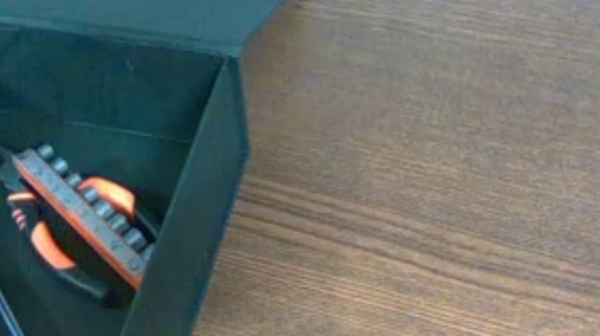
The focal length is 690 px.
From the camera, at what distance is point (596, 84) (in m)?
0.446

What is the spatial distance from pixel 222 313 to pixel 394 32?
0.226m

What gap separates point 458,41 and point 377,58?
0.178 ft

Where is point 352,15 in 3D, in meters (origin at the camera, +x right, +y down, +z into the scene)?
(0.034, -0.101, 0.485)

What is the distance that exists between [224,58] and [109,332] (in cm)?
15.4

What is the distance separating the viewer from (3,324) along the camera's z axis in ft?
1.164

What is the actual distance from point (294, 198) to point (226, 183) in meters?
0.046

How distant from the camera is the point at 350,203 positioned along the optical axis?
39.8 centimetres

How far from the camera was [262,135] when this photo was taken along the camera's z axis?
427 millimetres

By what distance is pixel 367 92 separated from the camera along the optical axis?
0.446 metres

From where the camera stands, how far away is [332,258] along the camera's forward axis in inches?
14.89

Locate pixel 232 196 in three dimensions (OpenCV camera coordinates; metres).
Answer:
(-0.039, 0.017, 0.394)

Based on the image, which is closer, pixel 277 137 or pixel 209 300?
pixel 209 300

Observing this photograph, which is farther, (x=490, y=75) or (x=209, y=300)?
(x=490, y=75)

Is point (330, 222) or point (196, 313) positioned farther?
point (330, 222)

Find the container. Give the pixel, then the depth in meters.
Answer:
(1,186), 0.406 meters

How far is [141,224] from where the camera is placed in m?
0.378

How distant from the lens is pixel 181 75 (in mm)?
372
